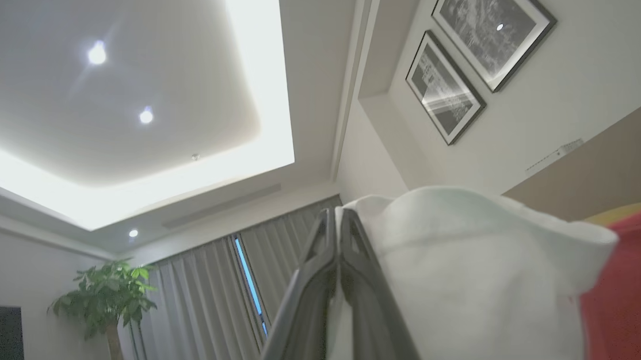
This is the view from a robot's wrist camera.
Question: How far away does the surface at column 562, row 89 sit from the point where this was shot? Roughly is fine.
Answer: I'd estimate 1.1 meters.

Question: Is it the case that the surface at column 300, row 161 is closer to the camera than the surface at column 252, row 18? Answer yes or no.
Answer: No

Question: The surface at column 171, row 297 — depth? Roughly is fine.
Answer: 3.3 meters or so.

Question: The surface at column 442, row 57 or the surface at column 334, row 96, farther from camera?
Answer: I think the surface at column 334, row 96.

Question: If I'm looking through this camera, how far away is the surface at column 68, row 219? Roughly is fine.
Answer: It's about 2.6 meters away.

